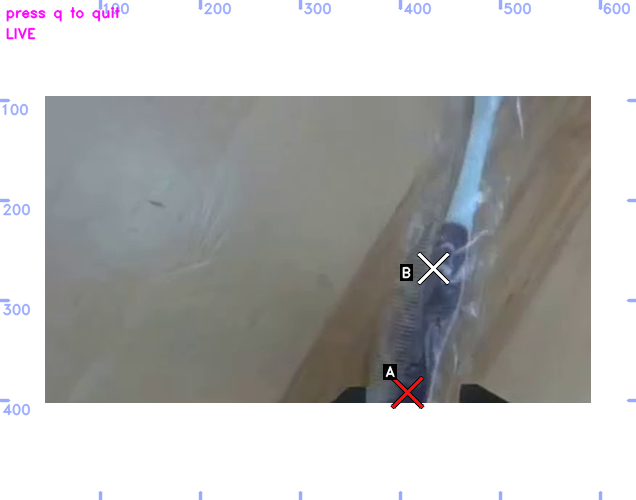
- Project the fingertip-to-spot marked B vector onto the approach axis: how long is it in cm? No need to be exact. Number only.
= 2
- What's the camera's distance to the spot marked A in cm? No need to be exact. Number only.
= 12
